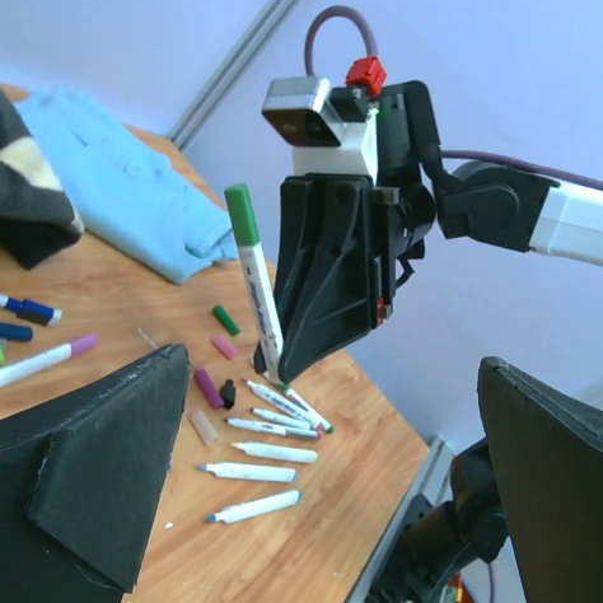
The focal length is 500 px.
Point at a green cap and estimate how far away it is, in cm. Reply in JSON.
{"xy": [239, 202], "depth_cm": 24.4}
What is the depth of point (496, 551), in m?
0.467
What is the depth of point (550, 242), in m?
0.368
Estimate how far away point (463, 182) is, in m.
0.359
